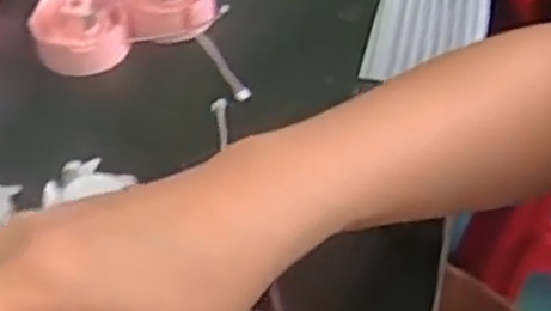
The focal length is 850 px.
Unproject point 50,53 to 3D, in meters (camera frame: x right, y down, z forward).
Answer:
(-0.128, -0.058, 0.492)

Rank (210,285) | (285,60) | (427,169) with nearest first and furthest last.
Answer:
1. (210,285)
2. (427,169)
3. (285,60)

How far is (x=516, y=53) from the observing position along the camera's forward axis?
14.16 inches

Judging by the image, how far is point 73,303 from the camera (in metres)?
0.246

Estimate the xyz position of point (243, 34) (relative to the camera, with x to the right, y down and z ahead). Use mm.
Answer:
(-19, -72, 506)

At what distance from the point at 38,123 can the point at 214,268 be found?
0.767 feet

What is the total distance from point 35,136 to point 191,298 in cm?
22.8

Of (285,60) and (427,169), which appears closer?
(427,169)

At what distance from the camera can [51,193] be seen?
1.292 feet

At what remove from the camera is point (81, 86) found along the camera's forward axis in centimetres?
48.3

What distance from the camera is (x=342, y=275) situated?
0.387 metres

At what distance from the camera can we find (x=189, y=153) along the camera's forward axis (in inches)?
17.51

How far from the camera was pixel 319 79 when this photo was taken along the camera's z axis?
493mm

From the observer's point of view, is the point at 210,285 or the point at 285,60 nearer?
the point at 210,285

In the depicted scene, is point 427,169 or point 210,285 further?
point 427,169

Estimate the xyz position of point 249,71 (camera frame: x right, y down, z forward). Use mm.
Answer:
(-15, -49, 493)

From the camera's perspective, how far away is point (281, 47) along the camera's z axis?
509 mm

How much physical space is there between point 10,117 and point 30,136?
0.021 metres

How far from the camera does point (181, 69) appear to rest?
491mm

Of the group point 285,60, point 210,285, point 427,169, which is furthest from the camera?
point 285,60

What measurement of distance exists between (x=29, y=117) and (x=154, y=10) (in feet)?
0.332

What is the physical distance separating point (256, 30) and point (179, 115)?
0.259 feet
